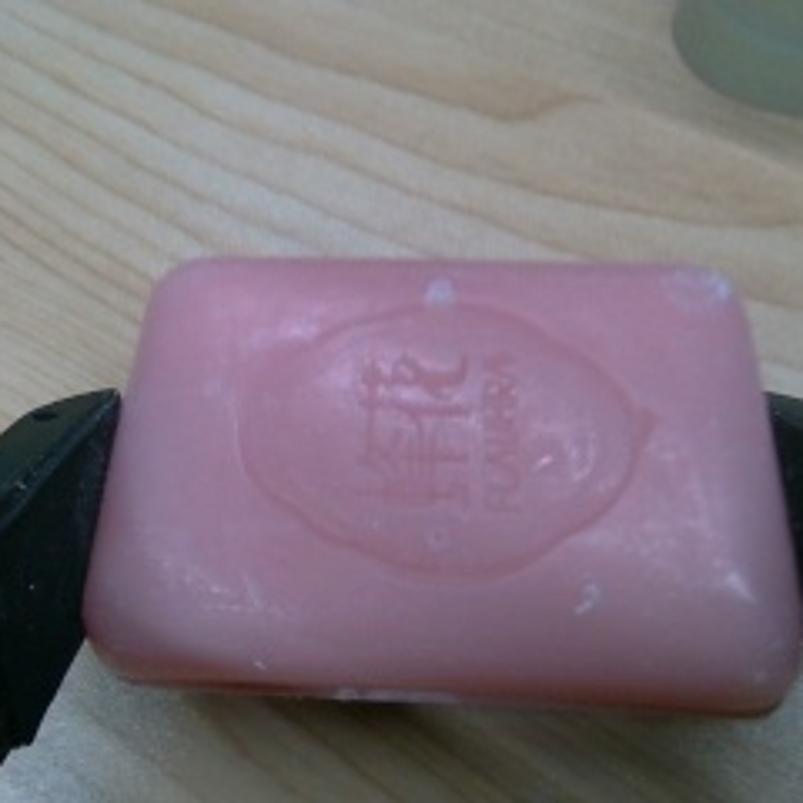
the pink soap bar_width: 0.046 meters
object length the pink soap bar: 0.070 meters
